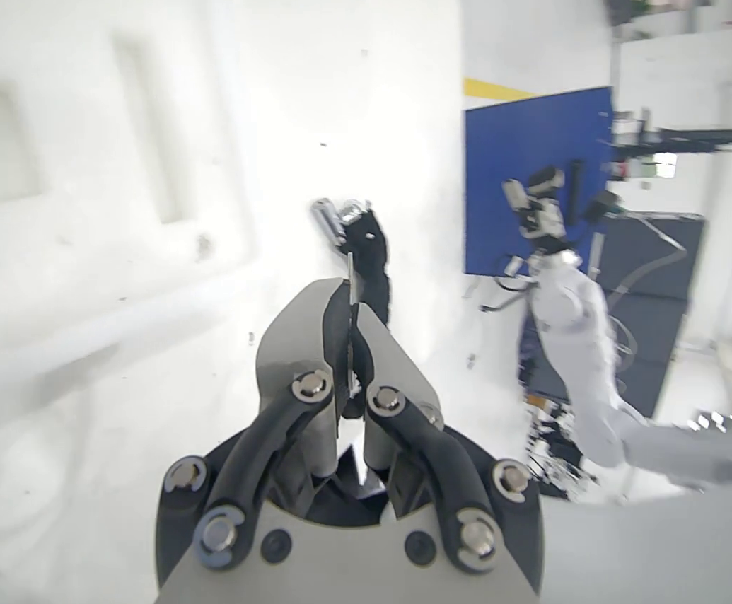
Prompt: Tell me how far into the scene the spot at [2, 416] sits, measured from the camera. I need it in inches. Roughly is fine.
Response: about 6 in

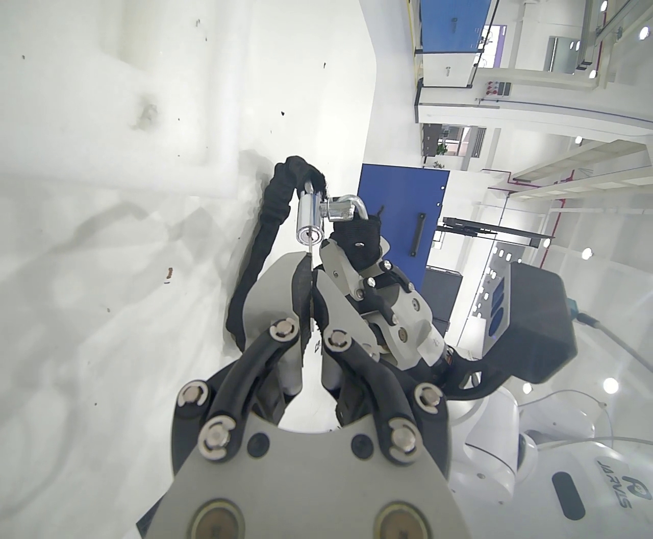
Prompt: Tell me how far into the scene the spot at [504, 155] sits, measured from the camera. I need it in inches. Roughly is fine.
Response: about 224 in

